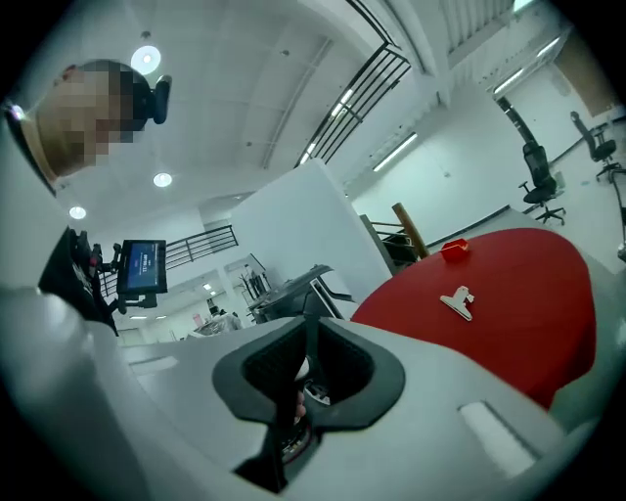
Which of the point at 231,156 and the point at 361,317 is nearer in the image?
the point at 361,317

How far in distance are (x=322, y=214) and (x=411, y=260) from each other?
201.7cm

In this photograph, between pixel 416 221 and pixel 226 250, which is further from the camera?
pixel 226 250

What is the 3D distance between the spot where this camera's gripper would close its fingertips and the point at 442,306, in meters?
0.577

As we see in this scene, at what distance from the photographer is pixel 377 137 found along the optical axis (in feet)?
7.668

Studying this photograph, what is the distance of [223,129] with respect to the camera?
3575 millimetres

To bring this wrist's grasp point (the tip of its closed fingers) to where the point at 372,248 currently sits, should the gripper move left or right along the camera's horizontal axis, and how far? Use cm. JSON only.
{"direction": "right", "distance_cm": 53.7}

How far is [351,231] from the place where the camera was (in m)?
1.358

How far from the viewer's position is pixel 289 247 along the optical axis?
2.196 meters

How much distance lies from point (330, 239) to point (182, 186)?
5.647 meters

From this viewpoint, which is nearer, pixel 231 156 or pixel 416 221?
pixel 416 221

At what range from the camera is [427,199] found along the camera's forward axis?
2855 mm

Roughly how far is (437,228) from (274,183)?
11.995 ft

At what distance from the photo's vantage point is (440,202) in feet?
8.765

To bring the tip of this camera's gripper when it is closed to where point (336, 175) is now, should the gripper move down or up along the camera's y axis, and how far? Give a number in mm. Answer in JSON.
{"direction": "up", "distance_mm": 1637}

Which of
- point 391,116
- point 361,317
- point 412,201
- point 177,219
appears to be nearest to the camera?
point 361,317

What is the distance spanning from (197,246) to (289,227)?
3.794 metres

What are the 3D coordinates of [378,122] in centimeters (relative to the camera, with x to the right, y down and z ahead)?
(115.9, -219.8, 208.7)

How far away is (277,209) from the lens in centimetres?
215.3

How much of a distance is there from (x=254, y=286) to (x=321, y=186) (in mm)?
2598

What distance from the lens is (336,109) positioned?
8.600 feet

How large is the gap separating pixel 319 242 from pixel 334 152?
2383mm

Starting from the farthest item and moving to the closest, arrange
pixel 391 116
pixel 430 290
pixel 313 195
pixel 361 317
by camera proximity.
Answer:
pixel 391 116 → pixel 313 195 → pixel 361 317 → pixel 430 290

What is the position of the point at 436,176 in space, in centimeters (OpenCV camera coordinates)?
(273.1, -151.4, 254.5)

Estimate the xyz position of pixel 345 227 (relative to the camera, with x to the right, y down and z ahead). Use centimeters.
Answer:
(30.7, -16.6, 138.7)

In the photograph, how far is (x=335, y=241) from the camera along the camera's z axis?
153.0 centimetres

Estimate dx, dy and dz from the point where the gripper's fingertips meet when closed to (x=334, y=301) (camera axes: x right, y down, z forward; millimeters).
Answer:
(165, 389, 987)
